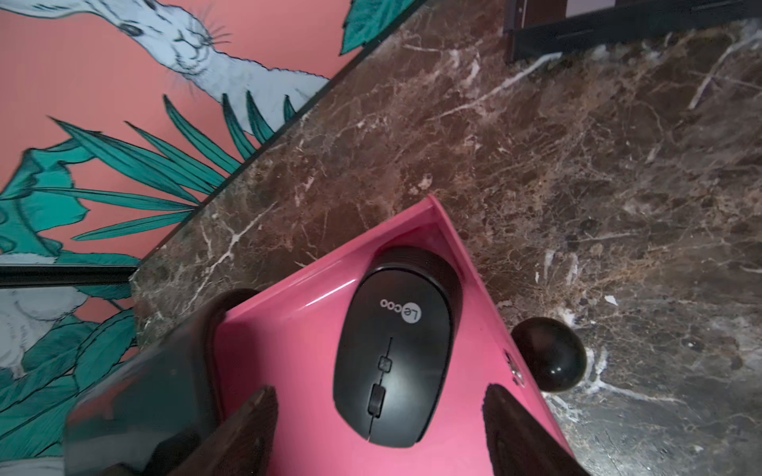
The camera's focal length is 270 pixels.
**Aligning with the round knob at (x=549, y=344). Lateral correction? Vertical correction? [cm] A rough figure will do. Format: JSON Positive means left and up.**
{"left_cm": -7, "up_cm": 0}

**So if I just push forward from here, do I pass within 1.2 centimeters of the black mouse at (x=393, y=400)? Format: JSON**
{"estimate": false}

**Determine if the end effector, advanced 3 centimeters along its pointing direction, would still be short of the black mouse at (x=393, y=400). Format: JSON**
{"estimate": false}

